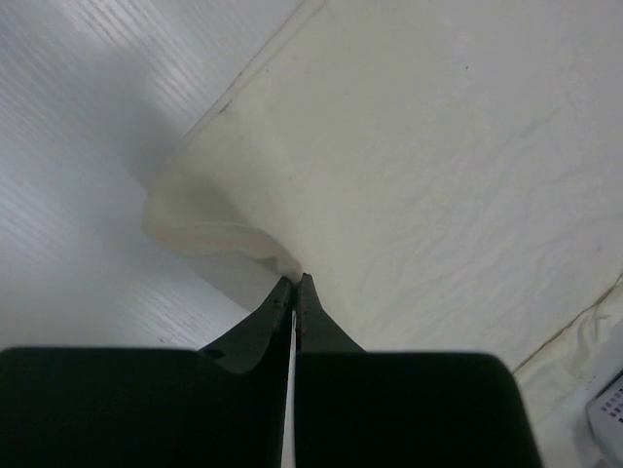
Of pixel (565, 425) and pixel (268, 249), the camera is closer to pixel (268, 249).
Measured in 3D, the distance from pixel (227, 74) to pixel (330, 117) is 7.1 cm.
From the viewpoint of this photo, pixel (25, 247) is 21.2 cm away.
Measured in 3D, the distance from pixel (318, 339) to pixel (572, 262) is 45.8 cm.
